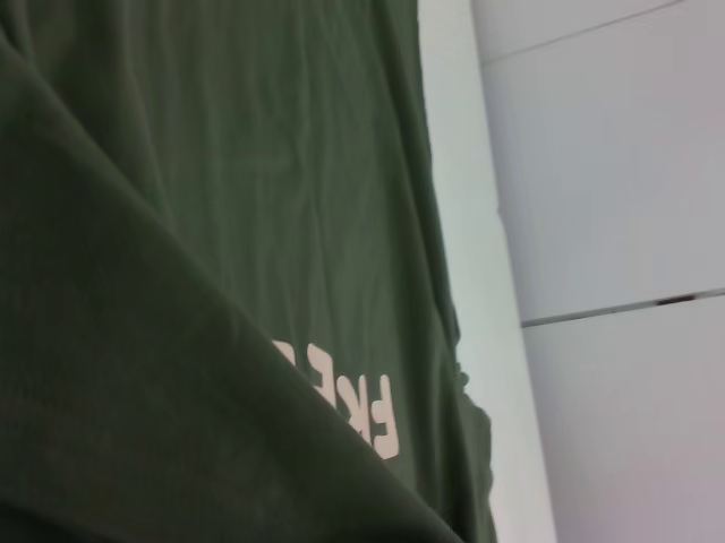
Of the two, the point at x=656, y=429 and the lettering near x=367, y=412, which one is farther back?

the point at x=656, y=429

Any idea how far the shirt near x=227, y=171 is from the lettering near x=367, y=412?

15.4 cm

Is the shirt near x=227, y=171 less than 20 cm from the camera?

no

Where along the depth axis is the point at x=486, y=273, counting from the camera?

72.3 cm

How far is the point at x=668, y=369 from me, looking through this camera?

78.4 cm

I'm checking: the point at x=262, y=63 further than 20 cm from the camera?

yes

